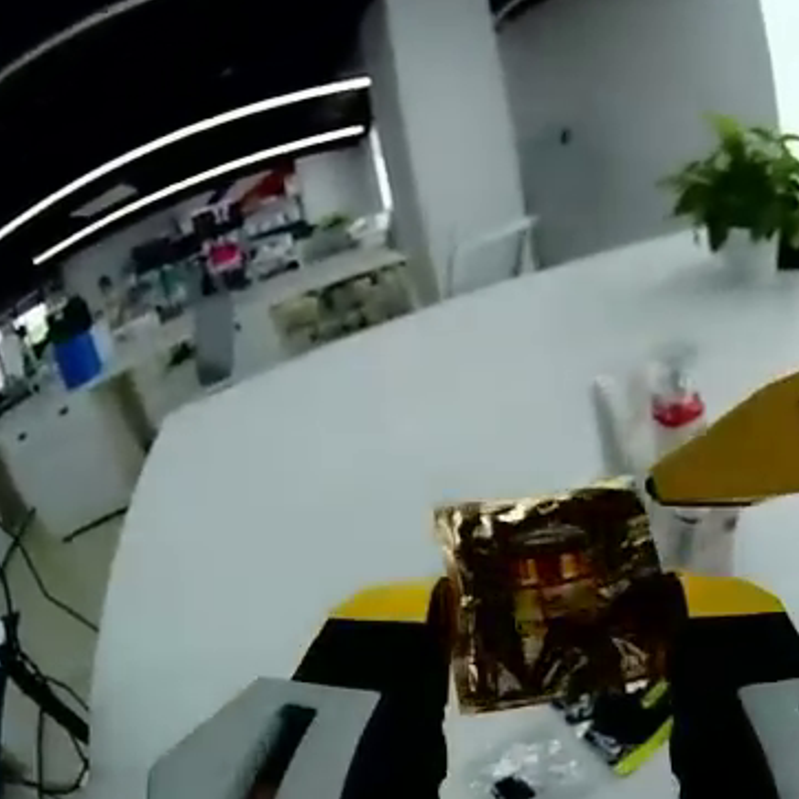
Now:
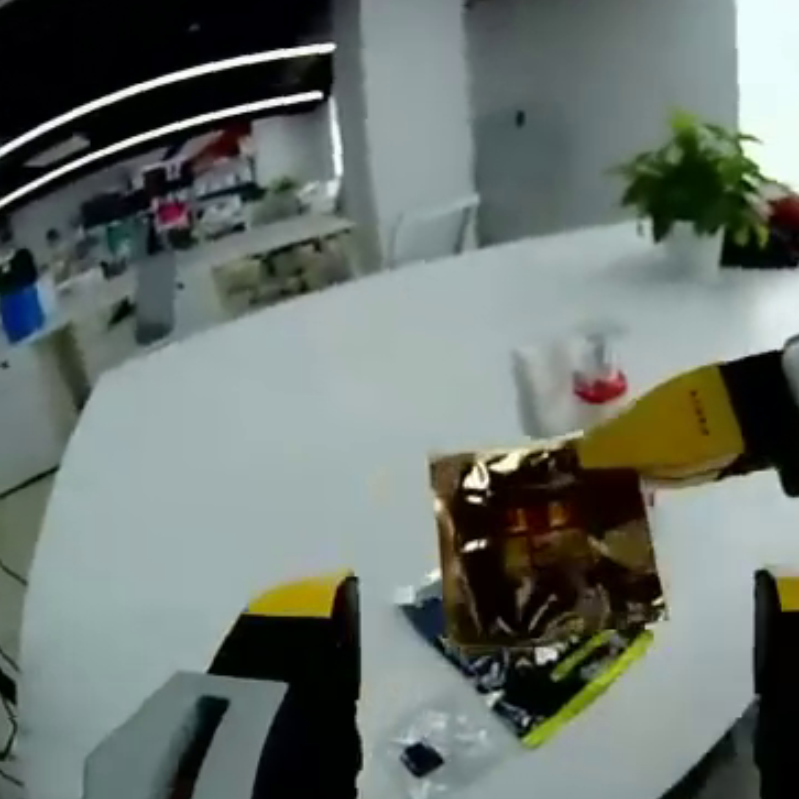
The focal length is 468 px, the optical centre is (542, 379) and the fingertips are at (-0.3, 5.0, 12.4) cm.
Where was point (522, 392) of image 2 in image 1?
[603, 422]
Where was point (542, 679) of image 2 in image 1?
[633, 706]
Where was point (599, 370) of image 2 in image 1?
[675, 393]
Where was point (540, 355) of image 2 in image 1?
[618, 382]
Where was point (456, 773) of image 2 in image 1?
out of view
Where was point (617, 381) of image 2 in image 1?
[692, 403]
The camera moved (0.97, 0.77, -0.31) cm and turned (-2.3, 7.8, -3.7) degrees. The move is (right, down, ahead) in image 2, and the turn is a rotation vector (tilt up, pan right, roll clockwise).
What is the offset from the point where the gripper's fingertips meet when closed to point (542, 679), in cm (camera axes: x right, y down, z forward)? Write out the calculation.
In image 1: (633, 706)
Lens distortion: too large to triangulate
Estimated depth ≈ 25.7 cm
Right of the camera ≈ 0.0 cm
Down from the camera ≈ 19.3 cm
From the fingertips = (right, down, depth) − fingertips = (0.0, 19.3, 25.7) − (-0.3, 5.0, 12.4) = (0.3, 14.3, 13.3) cm
Would the fingertips close on that exact spot? no
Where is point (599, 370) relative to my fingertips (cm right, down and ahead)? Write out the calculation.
In image 1: (675, 393)
Lens distortion: too large to triangulate
Estimated depth ≈ 33.6 cm
Right of the camera = (x − centre x) × depth / focal length = (599 − 542) × 33.6 / 468 = 4.1 cm
Down from the camera = (y − centre y) × depth / focal length = (370 − 379) × 33.6 / 468 = -0.6 cm
From the fingertips = (right, down, depth) − fingertips = (4.1, -0.6, 33.6) − (-0.3, 5.0, 12.4) = (4.4, -5.6, 21.2) cm
Would the fingertips close on that exact spot? no
